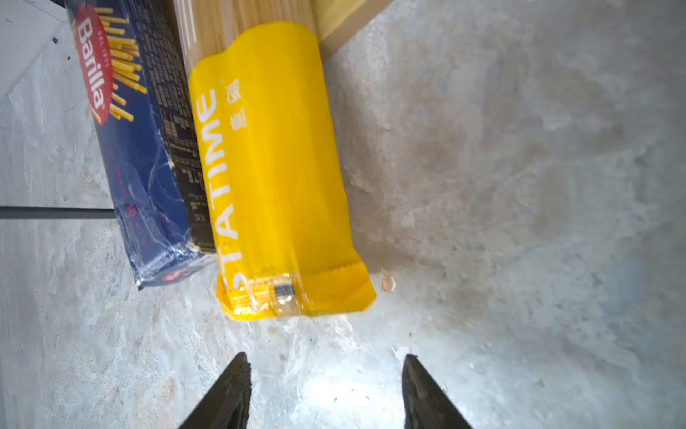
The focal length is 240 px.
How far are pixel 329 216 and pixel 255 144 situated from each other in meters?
0.04

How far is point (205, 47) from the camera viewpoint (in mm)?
118

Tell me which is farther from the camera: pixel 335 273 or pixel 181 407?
pixel 181 407

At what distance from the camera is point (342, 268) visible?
0.353 feet

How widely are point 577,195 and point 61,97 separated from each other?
52.9 cm

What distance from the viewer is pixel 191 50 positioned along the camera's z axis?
0.12 meters

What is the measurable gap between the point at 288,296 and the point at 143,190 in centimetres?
10.4

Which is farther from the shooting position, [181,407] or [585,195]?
[181,407]

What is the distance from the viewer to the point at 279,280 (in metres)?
0.10

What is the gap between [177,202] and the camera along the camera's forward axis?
0.432 feet

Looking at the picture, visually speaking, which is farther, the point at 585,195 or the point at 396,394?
the point at 396,394

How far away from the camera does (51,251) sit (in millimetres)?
349

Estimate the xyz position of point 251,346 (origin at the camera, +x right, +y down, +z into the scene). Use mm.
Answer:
(-59, 81, 175)

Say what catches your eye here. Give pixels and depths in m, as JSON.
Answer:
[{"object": "dark blue pack", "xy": [141, 148], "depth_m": 0.137}, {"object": "yellow PASTATIME pack", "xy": [274, 166], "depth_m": 0.107}]

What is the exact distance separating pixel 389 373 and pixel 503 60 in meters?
0.15

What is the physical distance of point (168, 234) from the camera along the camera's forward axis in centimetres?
13.1

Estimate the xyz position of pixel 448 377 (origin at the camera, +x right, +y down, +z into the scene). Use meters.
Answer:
(0.056, 0.068, 0.116)

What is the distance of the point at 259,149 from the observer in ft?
0.36
